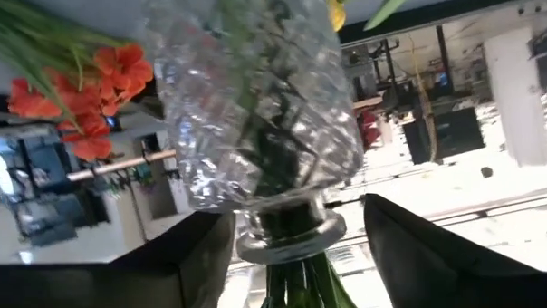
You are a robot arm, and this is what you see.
Operator: Which sits further from the lens, the spot at (489, 186) or the spot at (204, 122)?
Robot: the spot at (489, 186)
Operator: How far from the camera would you say the spot at (428, 191) is?
Robot: 124 inches
Operator: Find the real distance, not the image one, between the spot at (489, 186) and the spot at (204, 122).
Robot: 151 inches
Operator: Checking: how far is the spot at (162, 34) from my camera right now?
Robot: 3 inches
Operator: How far into the scene is the spot at (283, 91), counting from the camera?
Robot: 3 inches
Operator: Can you tell how far the spot at (506, 158) is from the camera?
Robot: 120 inches
Operator: What is the true 3D distance from the spot at (283, 91) to the spot at (428, 191)?
Robot: 139 inches
